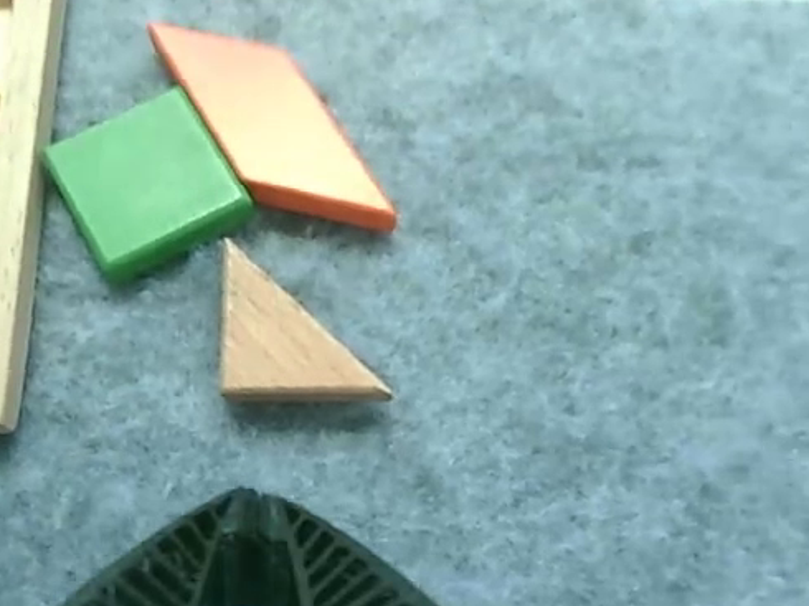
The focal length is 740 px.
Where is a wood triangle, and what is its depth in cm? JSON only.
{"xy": [279, 339], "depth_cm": 15.4}
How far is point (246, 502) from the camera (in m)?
0.123
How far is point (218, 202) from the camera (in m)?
0.164
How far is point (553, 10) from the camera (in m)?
0.189
